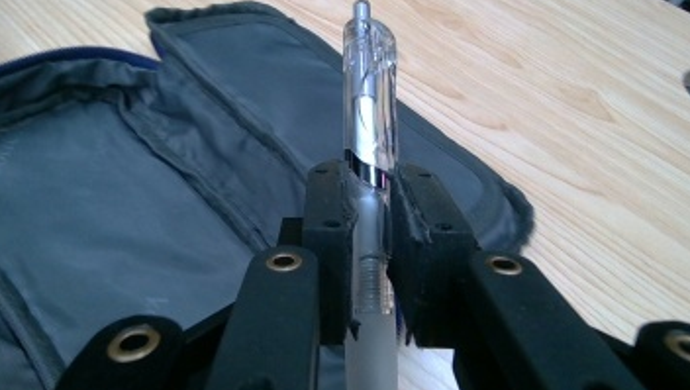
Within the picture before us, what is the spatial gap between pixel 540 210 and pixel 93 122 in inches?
9.55

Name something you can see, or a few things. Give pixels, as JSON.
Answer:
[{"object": "clear plastic pen", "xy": [367, 97]}]

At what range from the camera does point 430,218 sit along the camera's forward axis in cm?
7.9

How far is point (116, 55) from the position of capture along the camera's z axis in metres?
0.212

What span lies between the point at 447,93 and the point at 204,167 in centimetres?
15.6

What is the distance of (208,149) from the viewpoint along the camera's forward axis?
0.691 ft

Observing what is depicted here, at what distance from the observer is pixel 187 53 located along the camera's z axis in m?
0.213

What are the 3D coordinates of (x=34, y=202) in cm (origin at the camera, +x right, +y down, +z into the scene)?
(-14.2, 0.4, 19.0)

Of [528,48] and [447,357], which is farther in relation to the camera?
[528,48]

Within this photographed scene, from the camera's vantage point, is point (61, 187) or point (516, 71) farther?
point (516, 71)

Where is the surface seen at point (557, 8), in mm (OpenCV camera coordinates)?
(168, -147, 335)

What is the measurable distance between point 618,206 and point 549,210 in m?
0.043

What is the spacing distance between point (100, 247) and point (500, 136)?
0.725ft

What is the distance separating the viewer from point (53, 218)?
0.188 metres

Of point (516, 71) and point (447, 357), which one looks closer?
point (447, 357)

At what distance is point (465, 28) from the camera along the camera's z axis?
30.7cm

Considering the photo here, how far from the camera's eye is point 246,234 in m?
0.194

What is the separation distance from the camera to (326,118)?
21.4cm
